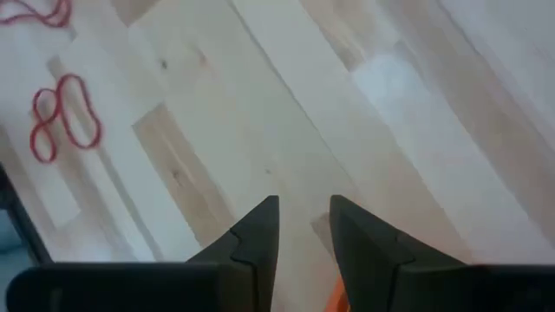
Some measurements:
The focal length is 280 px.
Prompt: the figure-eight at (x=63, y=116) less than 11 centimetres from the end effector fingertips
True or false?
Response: false

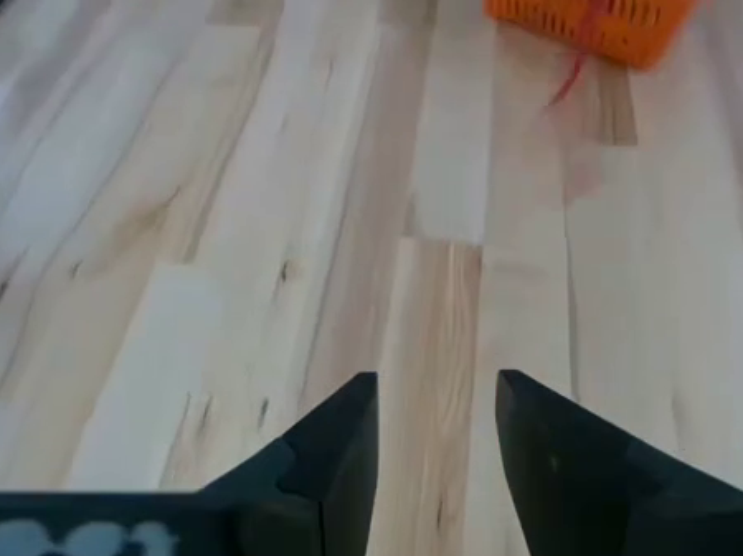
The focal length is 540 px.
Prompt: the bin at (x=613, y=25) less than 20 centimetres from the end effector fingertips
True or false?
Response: false

